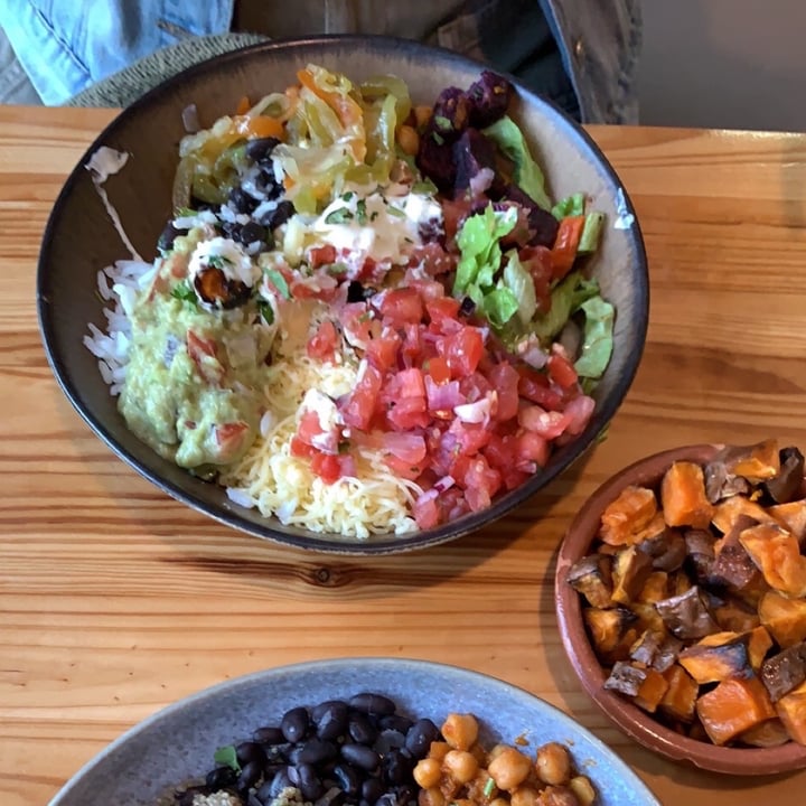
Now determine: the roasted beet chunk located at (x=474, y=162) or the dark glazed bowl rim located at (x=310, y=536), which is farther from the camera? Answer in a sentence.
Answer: Between the roasted beet chunk located at (x=474, y=162) and the dark glazed bowl rim located at (x=310, y=536), the more distant from the lens is the roasted beet chunk.
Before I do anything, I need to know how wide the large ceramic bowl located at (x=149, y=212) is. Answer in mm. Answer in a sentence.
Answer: The large ceramic bowl located at (x=149, y=212) has a width of 237 mm.
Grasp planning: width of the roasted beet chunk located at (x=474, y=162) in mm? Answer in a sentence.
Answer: To grasp the roasted beet chunk located at (x=474, y=162), the gripper must open about 17 mm.
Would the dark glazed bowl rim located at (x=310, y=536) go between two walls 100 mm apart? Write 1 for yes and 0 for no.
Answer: 0
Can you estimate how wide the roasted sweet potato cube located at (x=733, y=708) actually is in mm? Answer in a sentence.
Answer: The roasted sweet potato cube located at (x=733, y=708) is approximately 24 mm in width.
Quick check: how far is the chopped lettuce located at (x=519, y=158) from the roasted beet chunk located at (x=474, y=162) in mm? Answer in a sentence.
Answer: A straight line from the chopped lettuce located at (x=519, y=158) to the roasted beet chunk located at (x=474, y=162) would be 22 mm long.
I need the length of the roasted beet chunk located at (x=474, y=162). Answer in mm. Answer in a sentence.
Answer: A ruler laid along the roasted beet chunk located at (x=474, y=162) would read about 27 mm.
